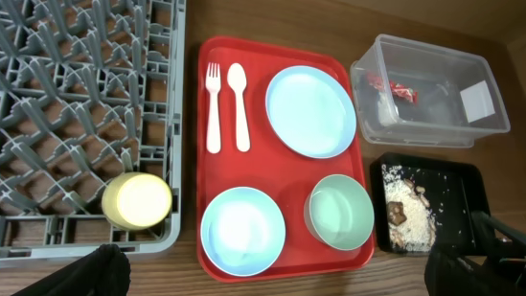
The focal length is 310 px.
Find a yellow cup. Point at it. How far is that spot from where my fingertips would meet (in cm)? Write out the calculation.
Where the fingertips would meet: at (274, 260), depth ≈ 9.5 cm
Yellow cup: at (137, 196), depth ≈ 33.0 cm
Ahead = object depth - fingertip depth = 33.0 - 9.5 = 23.5 cm
Right of the fingertips ≈ -14.8 cm
Down from the fingertips ≈ 1.6 cm
Straight-line distance = √(ahead² + right² + down²) = √(23.5² + (-14.8)² + 1.6²) = 27.8 cm
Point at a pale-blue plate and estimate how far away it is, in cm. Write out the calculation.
Position in the image: (309, 106)
Edge pixels: (275, 76), (347, 148)
Span in pixels = √((347 - 275)² + (148 - 76)²) = 102 px
Real span ≈ 18.4 cm
Distance from the camera = focal length · real span / span in pixels = 310 · 18.4 / 102 = 55.9 cm
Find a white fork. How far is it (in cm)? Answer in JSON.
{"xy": [214, 77], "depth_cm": 52.3}
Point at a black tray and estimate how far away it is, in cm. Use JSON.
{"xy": [450, 179], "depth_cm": 66.0}
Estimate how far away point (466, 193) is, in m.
0.659
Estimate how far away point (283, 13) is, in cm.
64.1
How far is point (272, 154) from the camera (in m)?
0.526
